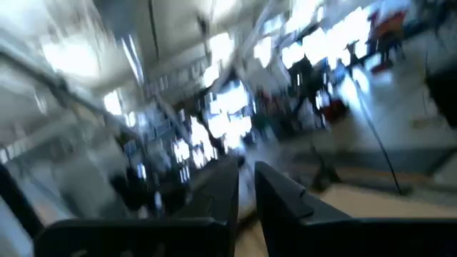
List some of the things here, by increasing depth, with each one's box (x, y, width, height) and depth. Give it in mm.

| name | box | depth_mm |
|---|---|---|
| window | [104, 91, 18, 24] | 3730 |
| window | [302, 28, 29, 37] | 3809 |
| window | [124, 111, 12, 16] | 3837 |
| window | [263, 15, 21, 19] | 3877 |
| window | [282, 42, 22, 27] | 3943 |
| window | [209, 32, 25, 32] | 4011 |
| window | [253, 36, 19, 32] | 4025 |
| window | [208, 114, 22, 24] | 4146 |
| window | [203, 64, 16, 24] | 4180 |

